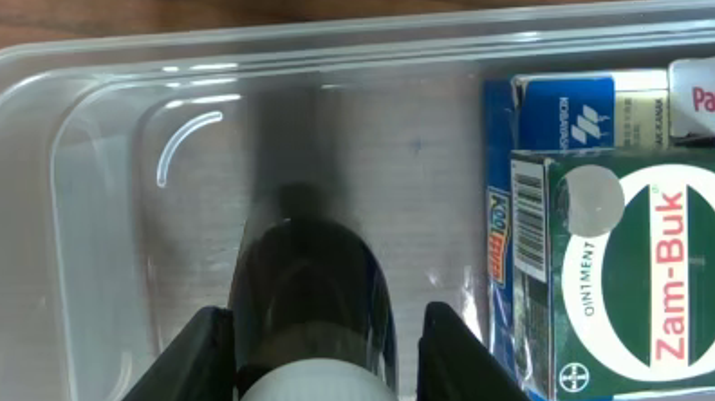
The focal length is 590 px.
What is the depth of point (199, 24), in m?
0.192
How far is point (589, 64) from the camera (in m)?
0.173
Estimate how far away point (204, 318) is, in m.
0.086
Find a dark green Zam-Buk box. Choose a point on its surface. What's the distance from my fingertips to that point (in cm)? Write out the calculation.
Where the fingertips would meet: pixel (303, 338), depth ≈ 9.5 cm
Dark green Zam-Buk box: pixel (643, 226), depth ≈ 14.6 cm
Ahead = object depth − fingertip depth = 14.6 − 9.5 = 5.1 cm
Right of the fingertips ≈ 8.5 cm
Down from the fingertips ≈ -1.0 cm
Distance = √(ahead² + right² + down²) = √(5.1² + 8.5² + (-1.0)²) = 10.0 cm
